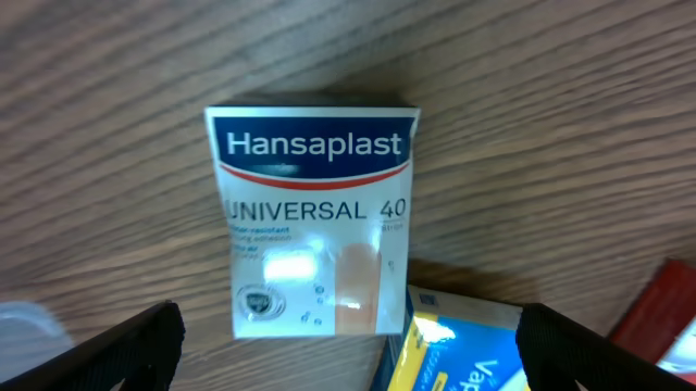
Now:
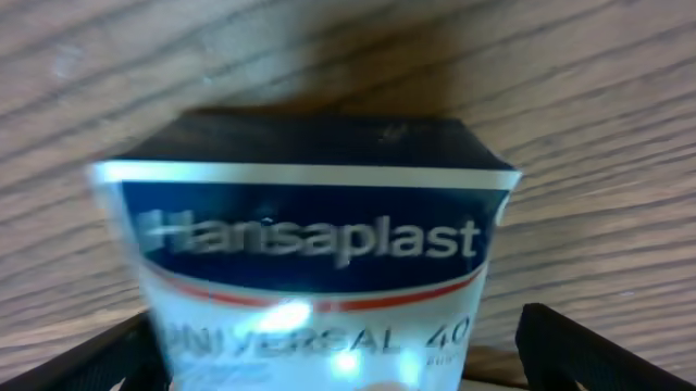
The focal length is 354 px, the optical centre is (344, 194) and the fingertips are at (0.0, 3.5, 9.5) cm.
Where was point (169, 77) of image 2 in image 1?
[227, 76]
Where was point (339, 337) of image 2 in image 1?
[329, 208]
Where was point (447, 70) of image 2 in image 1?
[390, 66]
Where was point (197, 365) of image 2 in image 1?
[247, 230]
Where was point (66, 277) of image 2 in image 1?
[152, 212]
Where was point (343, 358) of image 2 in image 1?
[332, 224]
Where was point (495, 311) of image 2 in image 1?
[441, 233]
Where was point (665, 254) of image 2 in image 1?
[551, 186]
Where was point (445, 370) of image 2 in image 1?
[395, 236]
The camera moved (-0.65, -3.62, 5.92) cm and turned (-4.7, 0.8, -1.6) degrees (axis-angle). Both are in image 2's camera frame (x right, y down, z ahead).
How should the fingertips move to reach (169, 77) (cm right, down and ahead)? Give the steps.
In image 1: (227, 76)
Lens distortion: small
Corrected for the turn = (227, 76) rotated by (4.7, -0.8, 1.6) degrees = (222, 39)
Shift in x = 222 - 169 = 53 px
Pixels from centre = 222 - 344 = -122 px
Depth = (focal length * move right - pixels from centre * move ahead) / shift = (354 * (-0.65) - (-122) * 5.92) / 53 = (-230.1 - (-722.24)) / 53 = 492.14 / 53 = 9.3 cm
Right of the camera = (x - centre x) * depth / focal length = (169 - 344) * 9.3 / 354 = -4.6 cm
Down from the camera = (y - centre y) * depth / focal length = (77 - 194) * 9.3 / 354 = -3.1 cm
Offset = (right, down, depth) - fingertips = (-4.6, -3.1, 9.3) - (0.0, 3.5, 9.5) = (-4.6, -6.6, -0.2) cm
If I closed now, would that point be between the fingertips? no
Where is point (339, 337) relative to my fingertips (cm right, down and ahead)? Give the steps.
In image 1: (329, 208)
Lens distortion: small
Corrected for the turn = (329, 208) rotated by (4.7, -0.8, 1.6) degrees = (324, 178)
Shift in y = 178 - 337 = -159 px
Pixels from centre = 178 - 194 = -16 px
Depth = (focal length * move down - pixels from centre * move ahead) / shift = (354 * (-3.62) - (-16) * 5.92) / (-159) = (-1281.48 - (-94.72)) / (-159) = -1186.76 / (-159) = 7.5 cm
Right of the camera = (x - centre x) * depth / focal length = (339 - 344) * 7.5 / 354 = -0.1 cm
Down from the camera = (y - centre y) * depth / focal length = (337 - 194) * 7.5 / 354 = 3.0 cm
Offset = (right, down, depth) - fingertips = (-0.1, 3.0, 7.5) - (0.0, 3.5, 9.5) = (-0.1, -0.5, -2.0) cm
If I closed now, would that point be between the fingertips? maybe
